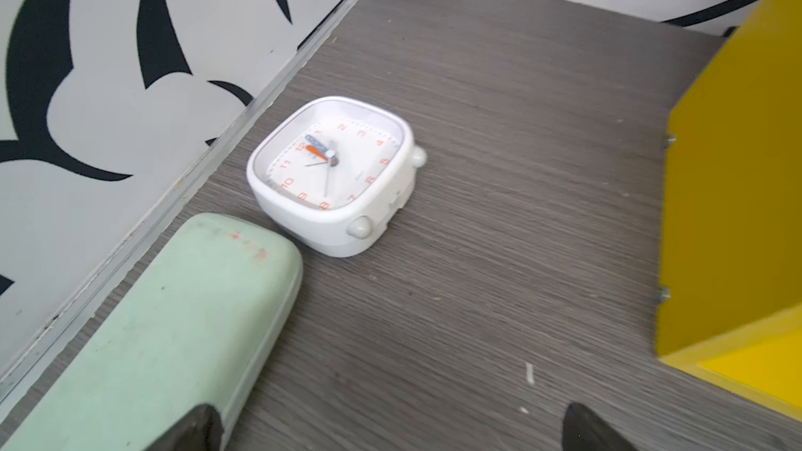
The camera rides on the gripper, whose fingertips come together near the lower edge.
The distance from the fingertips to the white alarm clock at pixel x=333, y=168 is 15.1 cm.
